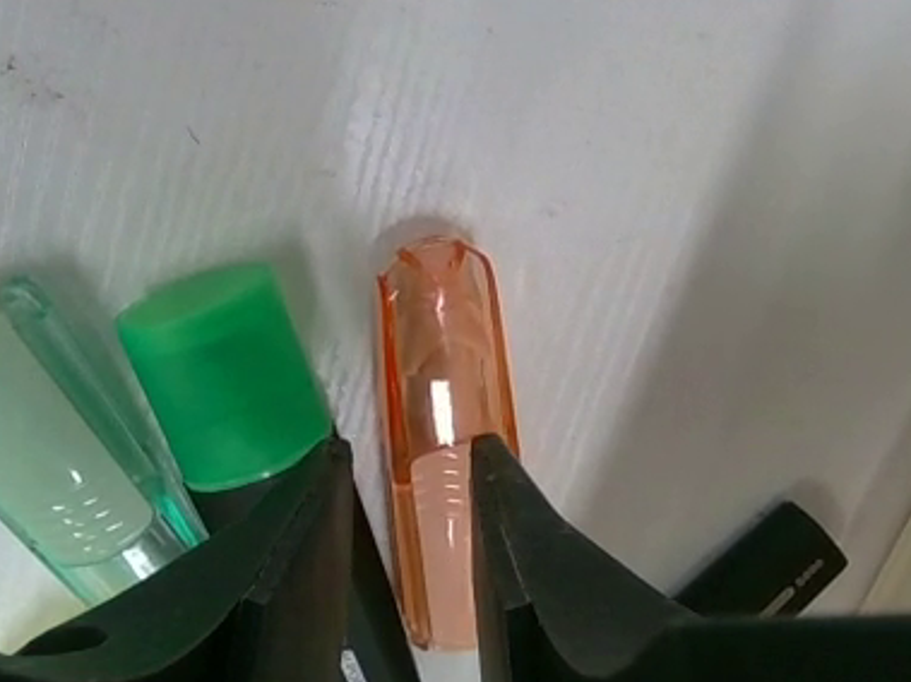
How far is the orange highlighter at pixel (x=448, y=395) beyond where the jaws currently end, along the gripper axis? Answer: Around 17 millimetres.
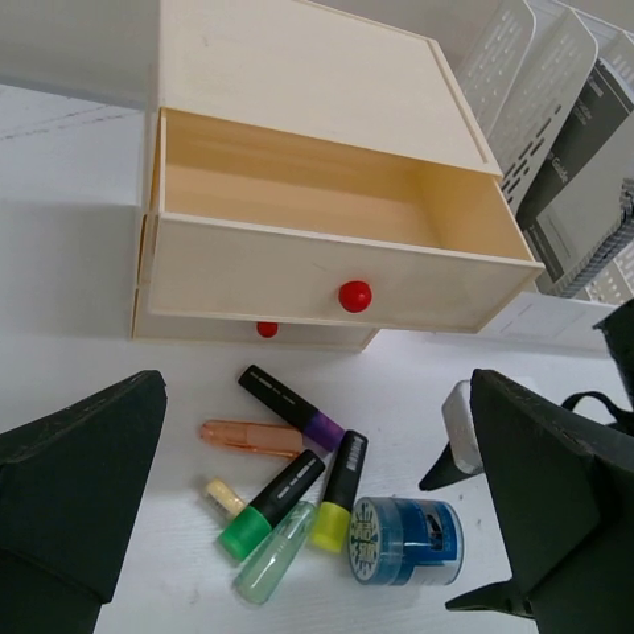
How far is the red knob at pixel (x=354, y=293) beyond where the jaws currently end, along the gripper axis? Answer: Around 115 millimetres.
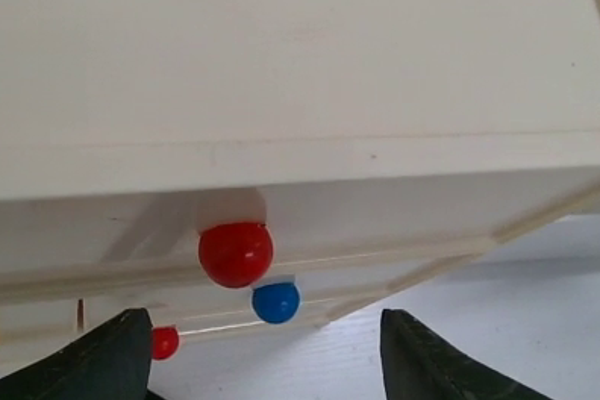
How far is the red knob at pixel (x=235, y=249) beyond where the jaws currently end, along the gripper axis? Answer: Around 12 millimetres.
